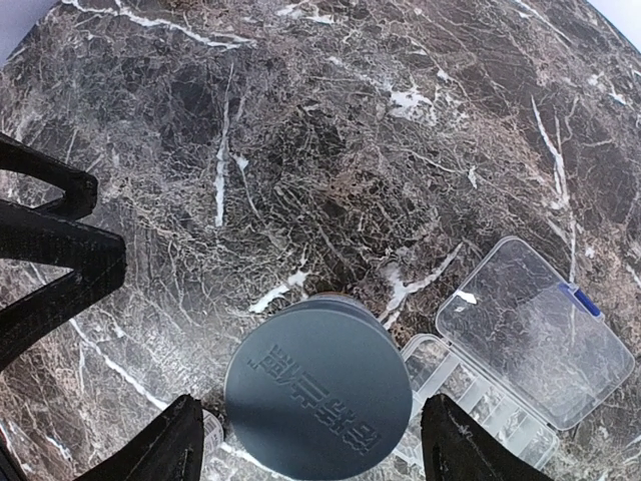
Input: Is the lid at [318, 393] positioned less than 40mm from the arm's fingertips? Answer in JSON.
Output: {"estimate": true}
